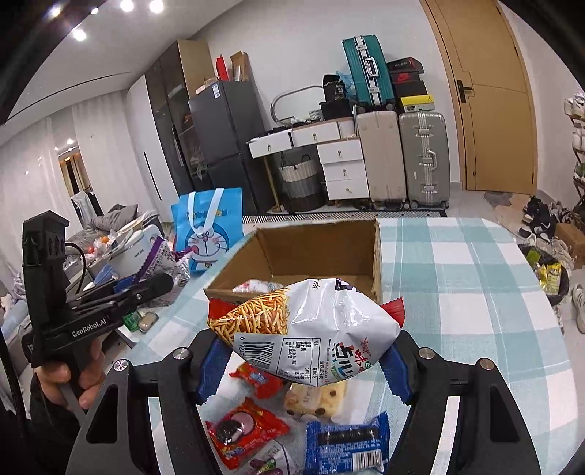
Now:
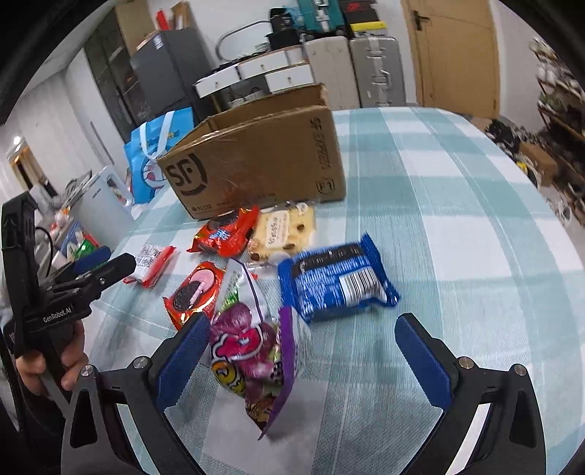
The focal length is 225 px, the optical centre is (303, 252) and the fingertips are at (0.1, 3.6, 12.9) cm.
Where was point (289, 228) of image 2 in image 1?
[323, 392]
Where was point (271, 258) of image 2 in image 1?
[303, 417]
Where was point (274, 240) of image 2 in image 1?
[308, 400]
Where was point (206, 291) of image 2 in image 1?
[245, 434]
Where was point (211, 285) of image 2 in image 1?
[250, 430]
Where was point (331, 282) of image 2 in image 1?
[345, 456]
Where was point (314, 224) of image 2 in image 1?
[345, 391]
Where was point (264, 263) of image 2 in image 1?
[297, 418]
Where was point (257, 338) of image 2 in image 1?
out of view
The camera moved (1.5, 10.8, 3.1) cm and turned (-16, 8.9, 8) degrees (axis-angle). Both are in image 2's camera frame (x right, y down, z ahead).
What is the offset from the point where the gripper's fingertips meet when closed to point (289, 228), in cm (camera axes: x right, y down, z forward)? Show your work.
In image 1: (323, 392)
Lens distortion: too large to triangulate
Depth by eye ≈ 21.6 cm
Right of the camera = (x − centre x) × depth ÷ focal length = (289 − 303) × 21.6 ÷ 225 = -1.3 cm
Down from the camera = (y − centre y) × depth ÷ focal length = (228 − 252) × 21.6 ÷ 225 = -2.3 cm
From the fingertips = (right, down, depth) − fingertips = (-1.3, -2.3, 21.6) − (0.1, 3.6, 12.9) = (-1.4, -5.9, 8.7) cm
Would closing now pinch that exact spot? no
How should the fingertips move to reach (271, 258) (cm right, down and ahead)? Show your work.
In image 1: (303, 417)
Lens distortion: too large to triangulate
Depth by eye ≈ 19.4 cm
Right of the camera = (x − centre x) × depth ÷ focal length = (271 − 303) × 19.4 ÷ 225 = -2.8 cm
Down from the camera = (y − centre y) × depth ÷ focal length = (258 − 252) × 19.4 ÷ 225 = 0.5 cm
From the fingertips = (right, down, depth) − fingertips = (-2.8, 0.5, 19.4) − (0.1, 3.6, 12.9) = (-2.9, -3.1, 6.5) cm
Would closing now pinch that exact spot? no
